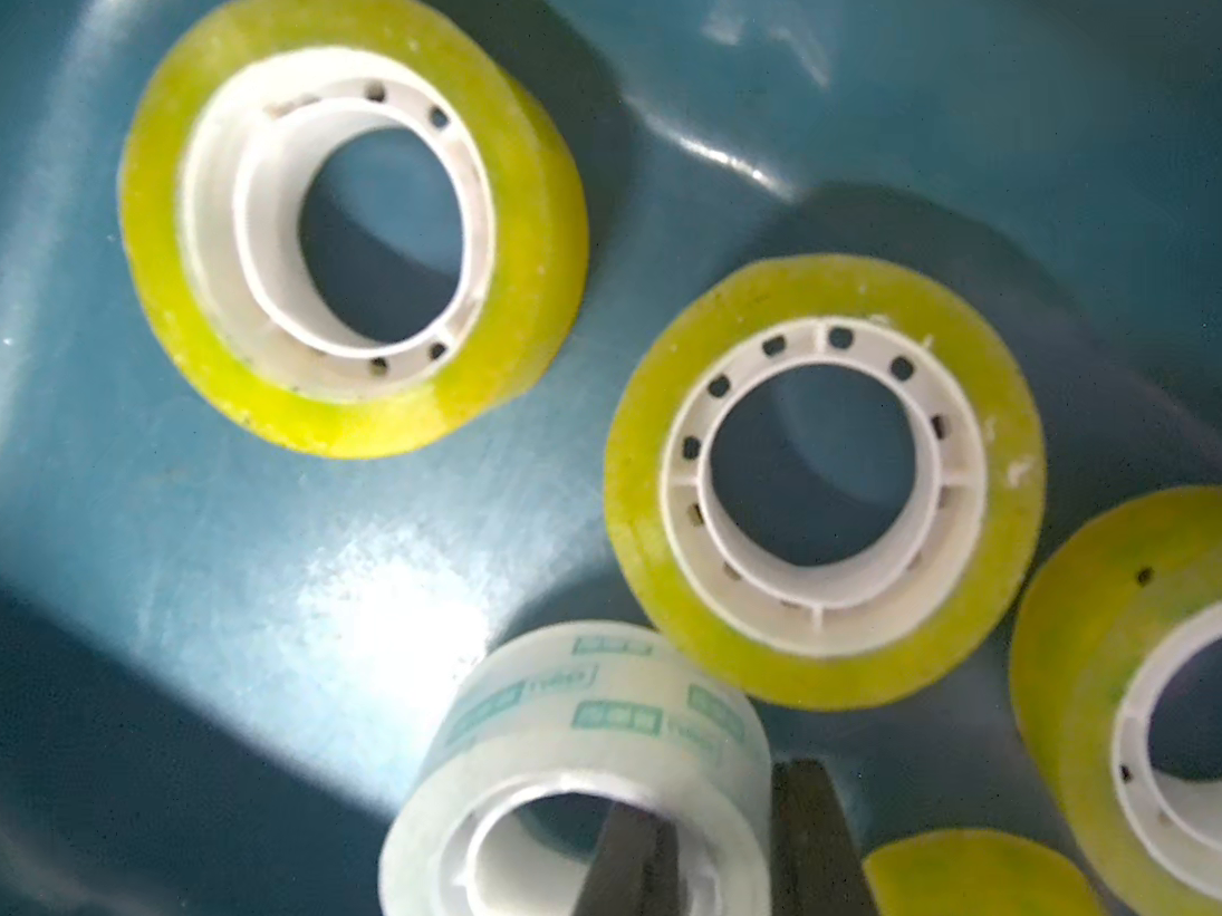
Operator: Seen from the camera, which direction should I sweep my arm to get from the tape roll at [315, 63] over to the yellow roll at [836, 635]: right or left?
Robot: right
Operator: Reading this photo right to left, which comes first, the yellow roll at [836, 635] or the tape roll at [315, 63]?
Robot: the yellow roll
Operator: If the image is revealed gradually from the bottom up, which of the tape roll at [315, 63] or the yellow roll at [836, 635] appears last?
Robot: the tape roll
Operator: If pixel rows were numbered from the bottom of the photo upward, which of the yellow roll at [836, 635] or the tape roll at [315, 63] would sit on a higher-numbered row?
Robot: the tape roll
